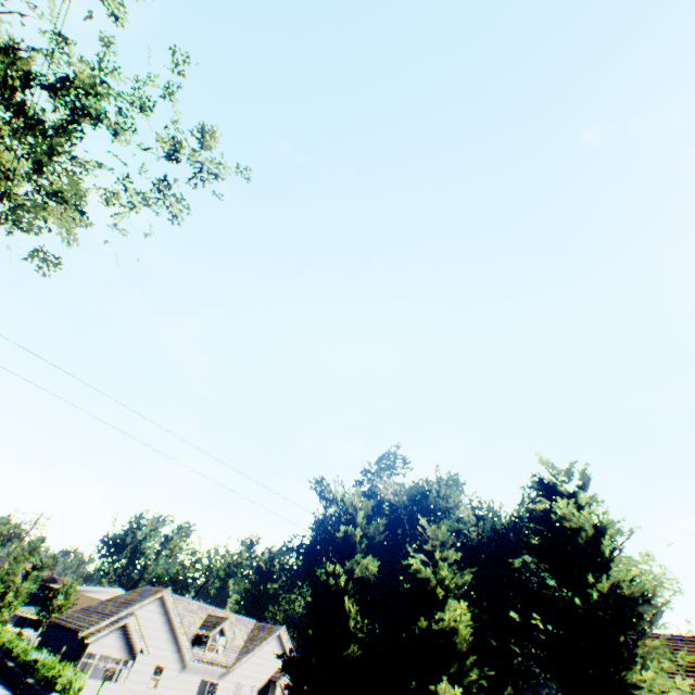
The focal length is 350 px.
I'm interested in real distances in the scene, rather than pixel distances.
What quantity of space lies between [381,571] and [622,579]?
11.8 m

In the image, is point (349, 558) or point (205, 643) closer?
point (349, 558)

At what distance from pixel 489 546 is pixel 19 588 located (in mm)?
61731

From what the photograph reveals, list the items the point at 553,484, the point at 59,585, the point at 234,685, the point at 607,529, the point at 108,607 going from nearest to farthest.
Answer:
the point at 607,529 → the point at 553,484 → the point at 108,607 → the point at 234,685 → the point at 59,585

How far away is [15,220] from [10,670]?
112 ft

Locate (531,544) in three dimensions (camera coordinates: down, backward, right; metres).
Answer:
(5.67, -10.00, 5.30)

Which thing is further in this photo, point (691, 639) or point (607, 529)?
point (691, 639)

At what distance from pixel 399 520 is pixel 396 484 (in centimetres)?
208

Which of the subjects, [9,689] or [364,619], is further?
[9,689]

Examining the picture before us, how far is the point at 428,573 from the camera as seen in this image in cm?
1098

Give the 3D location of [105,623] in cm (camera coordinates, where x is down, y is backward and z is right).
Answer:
(2313, -2908, -2022)

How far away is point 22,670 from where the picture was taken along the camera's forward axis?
2448 centimetres

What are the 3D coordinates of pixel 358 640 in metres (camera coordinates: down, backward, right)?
(10.79, -12.81, 0.42)

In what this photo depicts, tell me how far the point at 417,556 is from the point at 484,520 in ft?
15.2

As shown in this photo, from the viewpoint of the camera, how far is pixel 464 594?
15578 millimetres

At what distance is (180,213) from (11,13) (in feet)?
21.4

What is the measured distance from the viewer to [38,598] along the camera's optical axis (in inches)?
2434

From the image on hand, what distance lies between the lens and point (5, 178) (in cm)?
1030

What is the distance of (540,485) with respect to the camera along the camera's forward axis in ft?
34.9

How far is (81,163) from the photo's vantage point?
13.3 meters

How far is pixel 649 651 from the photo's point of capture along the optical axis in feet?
26.3

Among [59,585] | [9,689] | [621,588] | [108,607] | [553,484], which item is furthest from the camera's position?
[59,585]

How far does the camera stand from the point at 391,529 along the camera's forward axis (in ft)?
54.7
